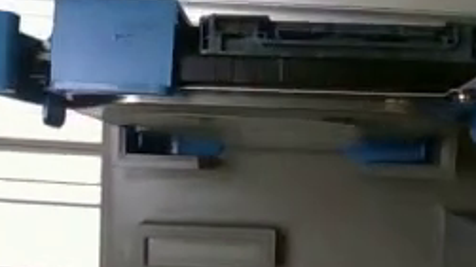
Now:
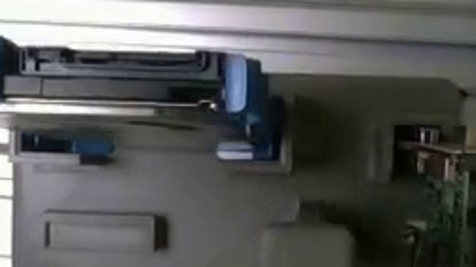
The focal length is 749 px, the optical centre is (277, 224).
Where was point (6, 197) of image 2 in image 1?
[93, 206]
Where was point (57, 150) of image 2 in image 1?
[162, 152]
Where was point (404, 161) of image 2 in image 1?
out of view
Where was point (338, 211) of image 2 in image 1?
out of view
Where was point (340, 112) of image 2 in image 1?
out of view
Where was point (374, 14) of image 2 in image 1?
out of view
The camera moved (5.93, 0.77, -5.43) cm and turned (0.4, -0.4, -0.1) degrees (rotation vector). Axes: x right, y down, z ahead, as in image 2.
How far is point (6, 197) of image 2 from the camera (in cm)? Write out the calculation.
In image 1: (93, 206)
Lens distortion: small
With the camera's turn undone = (93, 206) rotated by (-0.4, 0.4, 0.1) degrees = (99, 211)
Shift in x = 99 - 6 = 93 px
Pixels from centre = 99 - 277 = -178 px
Depth = (focal length * move right - pixels from centre * move ahead) / shift = (749 * 5.93 - (-178) * (-5.43)) / 93 = (4441.57 - 966.54) / 93 = 3475.03 / 93 = 37.4 cm
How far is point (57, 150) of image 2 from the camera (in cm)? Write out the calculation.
In image 1: (162, 152)
Lens distortion: small
With the camera's turn undone = (162, 152) rotated by (-0.4, 0.4, 0.1) degrees = (168, 157)
Shift in x = 168 - 57 = 111 px
Pixels from centre = 168 - 277 = -109 px
Depth = (focal length * move right - pixels from centre * move ahead) / shift = (749 * 5.93 - (-109) * (-5.43)) / 111 = (4441.57 - 591.87) / 111 = 3849.7 / 111 = 34.7 cm
